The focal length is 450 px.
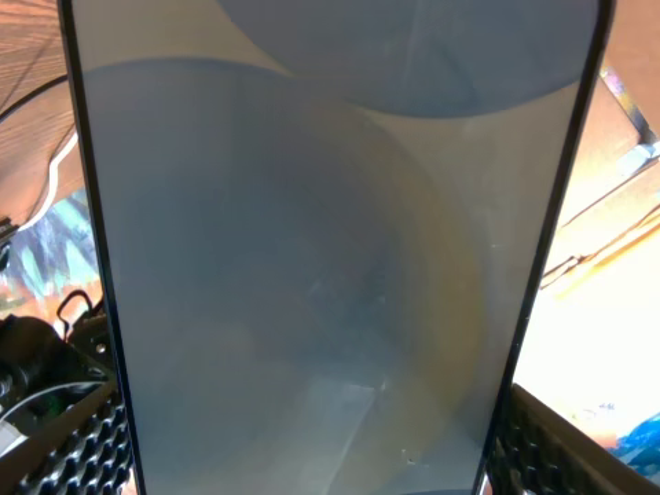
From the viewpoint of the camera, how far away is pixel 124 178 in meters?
0.069

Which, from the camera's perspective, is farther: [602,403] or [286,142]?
[602,403]

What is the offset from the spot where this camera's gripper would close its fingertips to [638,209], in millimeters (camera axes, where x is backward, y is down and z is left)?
(-890, -114, -657)

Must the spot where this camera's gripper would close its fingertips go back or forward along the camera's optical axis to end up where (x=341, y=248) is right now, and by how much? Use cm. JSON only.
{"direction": "back", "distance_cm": 2.0}

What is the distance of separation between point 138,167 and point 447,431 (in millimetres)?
74

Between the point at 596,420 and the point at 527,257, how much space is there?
4.558 feet

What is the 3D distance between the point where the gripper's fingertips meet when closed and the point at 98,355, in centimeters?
32.8

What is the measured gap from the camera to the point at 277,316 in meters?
0.079

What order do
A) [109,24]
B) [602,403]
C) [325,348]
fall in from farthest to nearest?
[602,403]
[325,348]
[109,24]

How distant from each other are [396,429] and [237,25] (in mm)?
76

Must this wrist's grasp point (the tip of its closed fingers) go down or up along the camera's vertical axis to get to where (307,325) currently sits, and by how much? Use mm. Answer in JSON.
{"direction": "up", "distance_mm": 20}

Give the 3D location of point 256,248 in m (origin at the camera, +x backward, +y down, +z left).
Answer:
(-0.074, 0.000, 0.012)

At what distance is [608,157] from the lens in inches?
36.97

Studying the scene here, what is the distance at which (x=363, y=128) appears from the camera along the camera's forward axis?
0.069 meters

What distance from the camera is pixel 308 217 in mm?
73

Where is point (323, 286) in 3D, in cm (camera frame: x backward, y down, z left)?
(-7.7, 0.7, 0.1)

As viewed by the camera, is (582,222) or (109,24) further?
(582,222)

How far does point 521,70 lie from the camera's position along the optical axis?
6.7 centimetres

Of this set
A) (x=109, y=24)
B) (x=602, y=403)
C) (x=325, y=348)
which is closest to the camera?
(x=109, y=24)

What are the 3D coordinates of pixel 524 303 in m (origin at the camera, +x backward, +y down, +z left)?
(-0.079, 0.010, -0.033)

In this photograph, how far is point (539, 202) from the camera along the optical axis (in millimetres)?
74

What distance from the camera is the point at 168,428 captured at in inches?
3.36

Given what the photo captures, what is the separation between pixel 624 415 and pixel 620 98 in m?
0.816

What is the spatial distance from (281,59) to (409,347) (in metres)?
0.053

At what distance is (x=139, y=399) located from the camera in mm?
83

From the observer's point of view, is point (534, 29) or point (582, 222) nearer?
point (534, 29)

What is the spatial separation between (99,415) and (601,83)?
1.033 metres
